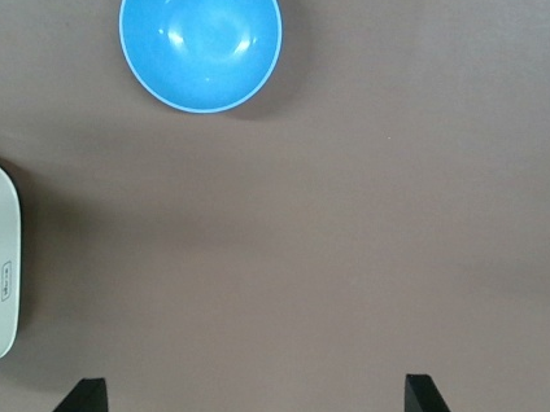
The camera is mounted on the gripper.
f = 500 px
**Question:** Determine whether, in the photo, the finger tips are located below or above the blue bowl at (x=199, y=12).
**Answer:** In the photo, the finger tips are below the blue bowl at (x=199, y=12).

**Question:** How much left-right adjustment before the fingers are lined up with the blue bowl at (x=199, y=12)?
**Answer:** Relative to the jaws, the side-to-side position of the blue bowl is 7.3 centimeters left.

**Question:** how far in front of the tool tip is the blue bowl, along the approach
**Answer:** Counting only the direction the gripper points, the blue bowl is ahead of the jaw tips by 30.7 centimeters.

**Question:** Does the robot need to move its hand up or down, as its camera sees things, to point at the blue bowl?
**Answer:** For pointing at the blue bowl, the required shift in the wrist image is up.

